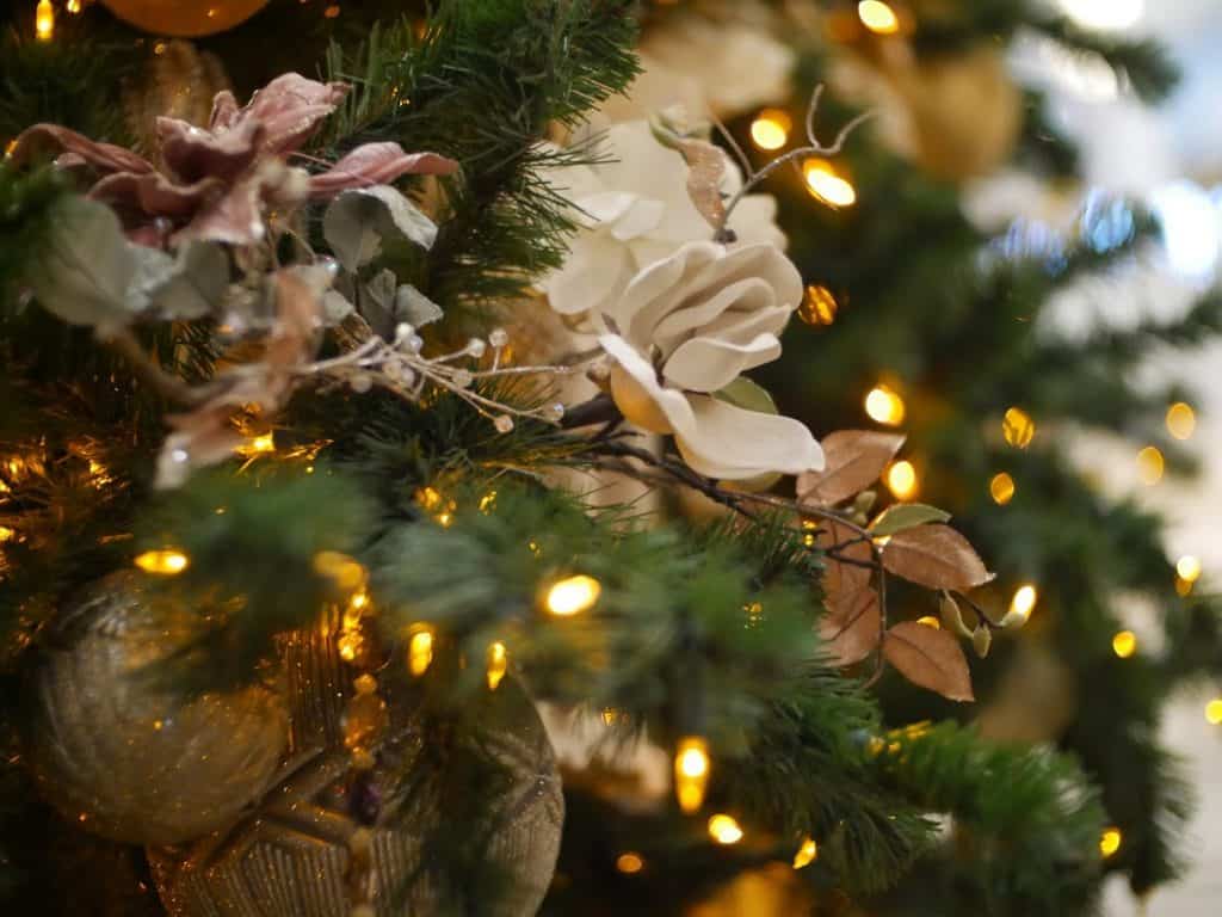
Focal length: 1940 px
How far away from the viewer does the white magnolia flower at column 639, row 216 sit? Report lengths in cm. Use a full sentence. In this image, the depth of the white magnolia flower at column 639, row 216 is roughly 88.2 cm.
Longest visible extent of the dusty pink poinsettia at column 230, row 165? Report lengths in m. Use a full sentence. The span of the dusty pink poinsettia at column 230, row 165 along its longest direction is 0.155 m.
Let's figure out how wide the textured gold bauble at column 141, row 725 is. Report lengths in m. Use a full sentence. Measured across, the textured gold bauble at column 141, row 725 comes to 0.098 m.
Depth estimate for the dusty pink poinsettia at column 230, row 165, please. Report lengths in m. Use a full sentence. The dusty pink poinsettia at column 230, row 165 is at a depth of 0.678 m.
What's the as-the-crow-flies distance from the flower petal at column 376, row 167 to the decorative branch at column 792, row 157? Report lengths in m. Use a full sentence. The flower petal at column 376, row 167 and the decorative branch at column 792, row 157 sit about 0.191 m from each other.
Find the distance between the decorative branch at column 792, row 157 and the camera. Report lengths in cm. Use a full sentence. Seen from the camera, the decorative branch at column 792, row 157 lies at a depth of 81.2 cm.
